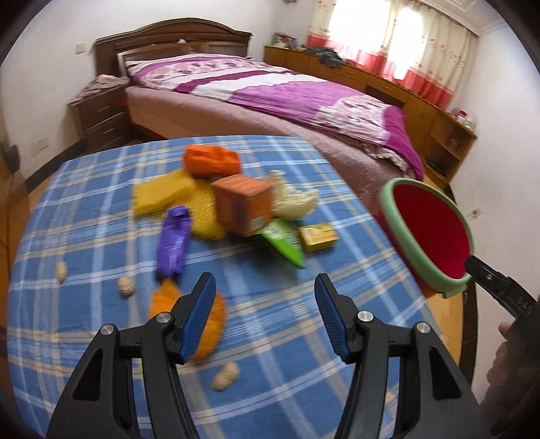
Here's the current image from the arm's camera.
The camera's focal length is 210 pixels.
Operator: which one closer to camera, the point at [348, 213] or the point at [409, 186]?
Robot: The point at [348, 213], by the look of it.
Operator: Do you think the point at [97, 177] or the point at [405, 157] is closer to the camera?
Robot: That would be the point at [97, 177].
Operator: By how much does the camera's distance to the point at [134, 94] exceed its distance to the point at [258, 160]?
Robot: The point at [134, 94] is 69.5 centimeters farther back.
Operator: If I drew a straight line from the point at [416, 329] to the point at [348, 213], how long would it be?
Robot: It's about 24.7 centimeters.
